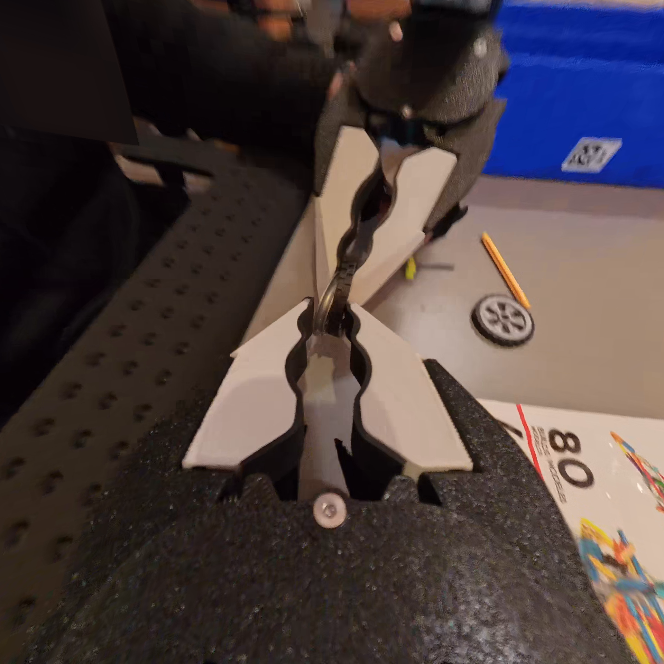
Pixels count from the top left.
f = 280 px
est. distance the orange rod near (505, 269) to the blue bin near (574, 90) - 17.2 centimetres
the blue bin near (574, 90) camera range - 24.6 centimetres
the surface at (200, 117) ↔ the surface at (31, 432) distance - 32.0 centimetres
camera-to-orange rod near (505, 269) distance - 24.3 centimetres
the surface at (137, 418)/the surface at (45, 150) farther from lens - the surface at (45, 150)
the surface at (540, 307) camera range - 23.0 centimetres
